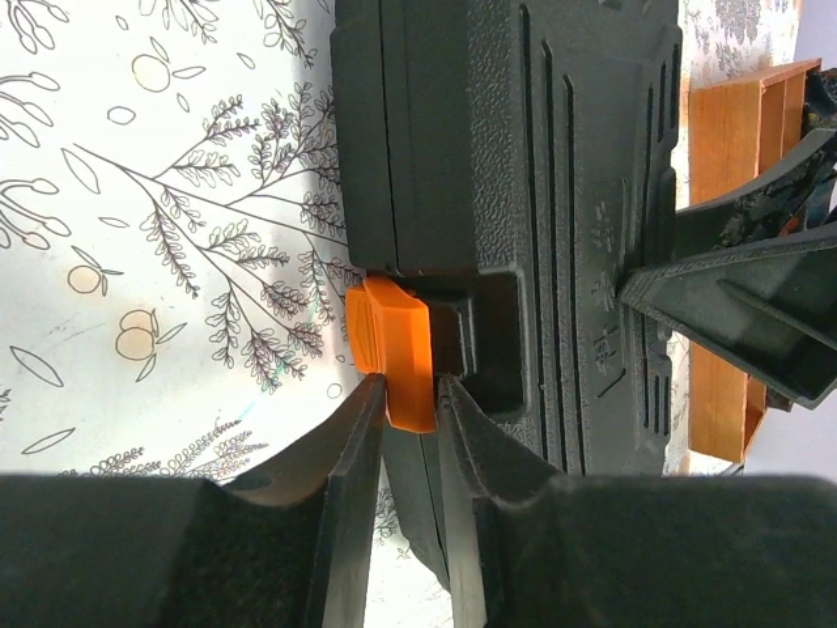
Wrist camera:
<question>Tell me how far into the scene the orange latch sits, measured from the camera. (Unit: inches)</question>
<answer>5.4 in</answer>
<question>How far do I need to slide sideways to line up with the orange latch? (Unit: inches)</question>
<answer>left 0.2 in</answer>
